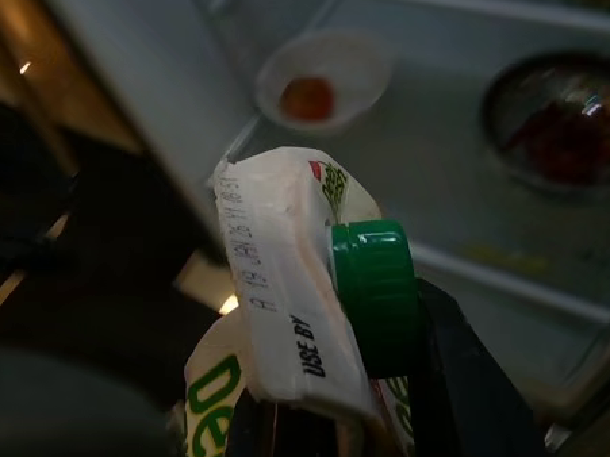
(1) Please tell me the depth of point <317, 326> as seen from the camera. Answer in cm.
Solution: 7.2 cm
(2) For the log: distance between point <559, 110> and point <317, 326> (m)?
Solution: 0.520 m
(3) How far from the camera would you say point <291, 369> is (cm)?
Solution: 6.7 cm
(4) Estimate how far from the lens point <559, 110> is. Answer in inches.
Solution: 20.2 in
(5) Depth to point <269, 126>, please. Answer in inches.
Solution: 25.9 in
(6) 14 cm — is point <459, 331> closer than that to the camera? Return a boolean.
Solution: true
